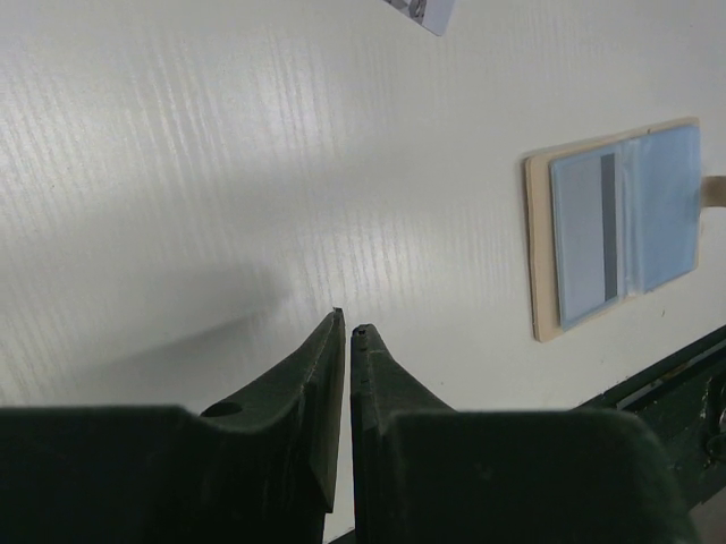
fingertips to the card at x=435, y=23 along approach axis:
125 mm
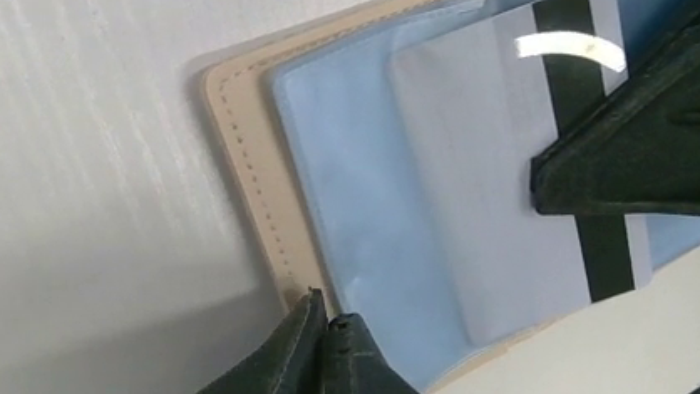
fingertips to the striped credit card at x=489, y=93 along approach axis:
47 mm
